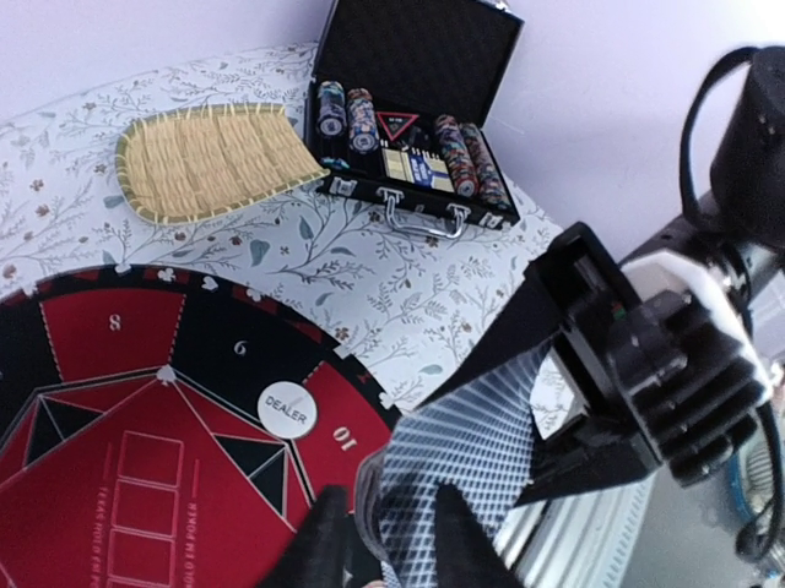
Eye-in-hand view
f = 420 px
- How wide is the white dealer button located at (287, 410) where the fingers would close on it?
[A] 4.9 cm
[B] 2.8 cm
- A
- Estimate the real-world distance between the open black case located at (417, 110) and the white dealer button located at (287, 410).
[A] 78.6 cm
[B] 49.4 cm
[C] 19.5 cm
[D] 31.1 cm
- B
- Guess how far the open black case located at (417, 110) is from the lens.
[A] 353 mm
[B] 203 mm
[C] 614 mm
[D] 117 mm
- C
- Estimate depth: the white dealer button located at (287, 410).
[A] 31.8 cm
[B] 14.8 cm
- A
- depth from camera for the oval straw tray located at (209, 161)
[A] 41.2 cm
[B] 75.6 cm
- A
